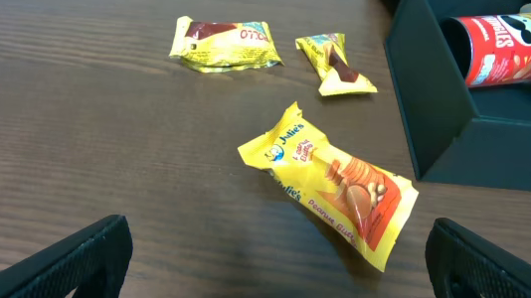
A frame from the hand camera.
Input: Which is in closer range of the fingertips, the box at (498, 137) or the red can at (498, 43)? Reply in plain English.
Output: Closer one's the box.
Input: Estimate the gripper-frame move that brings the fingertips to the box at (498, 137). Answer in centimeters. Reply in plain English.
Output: Move 14.1 cm to the right, 2.7 cm down and 10.7 cm forward.
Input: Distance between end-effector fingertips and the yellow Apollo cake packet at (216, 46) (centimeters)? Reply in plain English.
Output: Close to 23.4 cm.
